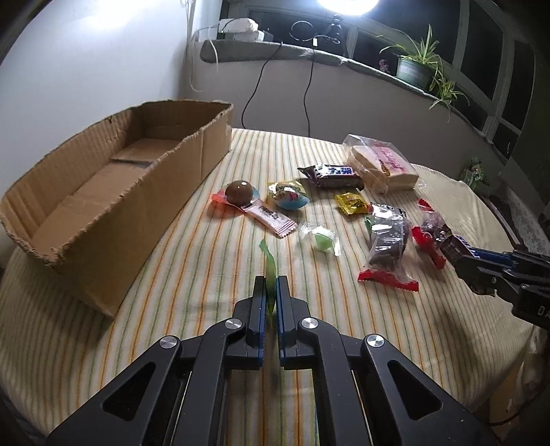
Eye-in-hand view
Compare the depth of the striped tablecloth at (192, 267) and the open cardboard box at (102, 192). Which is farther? open cardboard box
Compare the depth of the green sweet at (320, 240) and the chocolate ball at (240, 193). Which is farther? chocolate ball
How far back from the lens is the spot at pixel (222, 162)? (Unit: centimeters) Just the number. 24.4
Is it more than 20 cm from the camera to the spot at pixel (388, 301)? Nope.
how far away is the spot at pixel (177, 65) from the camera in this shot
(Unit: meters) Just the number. 0.421
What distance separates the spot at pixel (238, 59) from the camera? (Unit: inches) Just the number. 18.2
